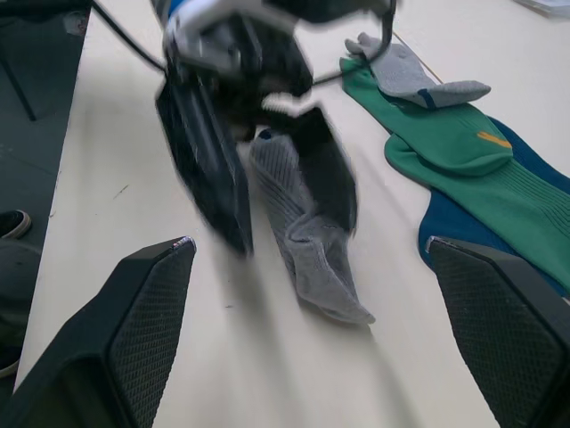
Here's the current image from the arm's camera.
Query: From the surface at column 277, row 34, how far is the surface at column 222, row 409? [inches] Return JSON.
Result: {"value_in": 7.0}
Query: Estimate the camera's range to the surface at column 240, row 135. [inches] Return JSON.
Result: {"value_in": 7.9}
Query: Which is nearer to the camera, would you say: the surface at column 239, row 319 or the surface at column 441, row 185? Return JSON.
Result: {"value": "surface at column 239, row 319"}
